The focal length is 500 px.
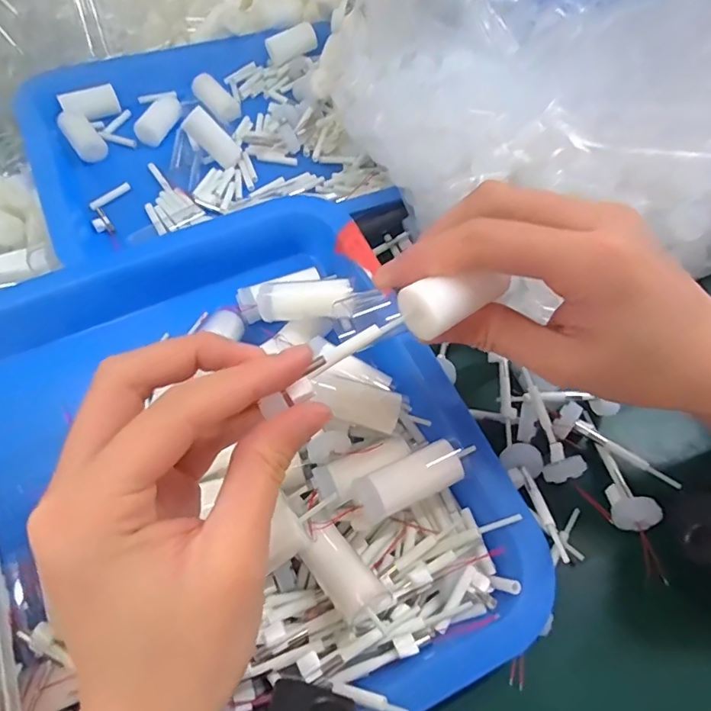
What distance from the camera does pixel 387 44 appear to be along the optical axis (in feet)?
1.231

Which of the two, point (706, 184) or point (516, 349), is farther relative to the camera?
point (706, 184)

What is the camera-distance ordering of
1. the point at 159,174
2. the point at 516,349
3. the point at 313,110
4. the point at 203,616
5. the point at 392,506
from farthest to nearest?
the point at 313,110
the point at 159,174
the point at 392,506
the point at 516,349
the point at 203,616

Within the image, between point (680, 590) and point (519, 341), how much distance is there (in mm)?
145

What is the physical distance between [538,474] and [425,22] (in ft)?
1.053

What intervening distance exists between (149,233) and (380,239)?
156 millimetres

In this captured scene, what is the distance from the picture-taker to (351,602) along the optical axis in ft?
0.663

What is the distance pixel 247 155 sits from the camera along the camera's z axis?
14.93 inches

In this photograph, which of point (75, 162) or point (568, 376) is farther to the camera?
point (75, 162)

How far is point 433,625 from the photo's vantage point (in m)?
0.215

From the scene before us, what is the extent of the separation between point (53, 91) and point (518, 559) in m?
0.441

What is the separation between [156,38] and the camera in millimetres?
447

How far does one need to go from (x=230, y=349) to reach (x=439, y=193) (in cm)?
17.6

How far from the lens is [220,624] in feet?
0.458

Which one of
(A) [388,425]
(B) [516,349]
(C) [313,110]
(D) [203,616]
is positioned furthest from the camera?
(C) [313,110]

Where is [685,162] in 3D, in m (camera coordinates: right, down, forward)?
(0.170, -0.099, 0.259)

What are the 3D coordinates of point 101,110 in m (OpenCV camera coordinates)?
(-0.195, -0.188, 0.386)

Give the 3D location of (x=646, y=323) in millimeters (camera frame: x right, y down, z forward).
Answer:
(97, -11, 168)

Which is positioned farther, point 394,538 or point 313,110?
point 313,110

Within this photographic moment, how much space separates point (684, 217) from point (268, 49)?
0.348 meters

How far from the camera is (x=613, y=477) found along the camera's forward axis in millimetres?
255

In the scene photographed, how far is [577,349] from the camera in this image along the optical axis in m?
0.179

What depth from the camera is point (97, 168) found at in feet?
1.197
